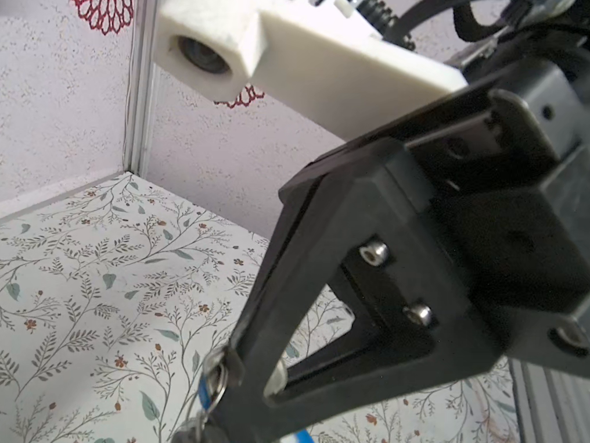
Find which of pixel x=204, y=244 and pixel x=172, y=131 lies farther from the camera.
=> pixel x=172, y=131
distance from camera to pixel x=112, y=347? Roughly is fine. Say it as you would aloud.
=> four hundred one millimetres
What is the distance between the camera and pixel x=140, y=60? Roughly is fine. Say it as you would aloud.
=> seven hundred eighteen millimetres
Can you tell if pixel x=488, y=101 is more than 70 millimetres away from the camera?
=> yes
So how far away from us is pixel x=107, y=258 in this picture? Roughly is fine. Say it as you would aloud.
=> five hundred seventeen millimetres
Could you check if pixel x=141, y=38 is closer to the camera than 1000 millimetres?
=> yes
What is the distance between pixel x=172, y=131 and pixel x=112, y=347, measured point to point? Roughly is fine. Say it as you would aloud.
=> four hundred eighty-eight millimetres
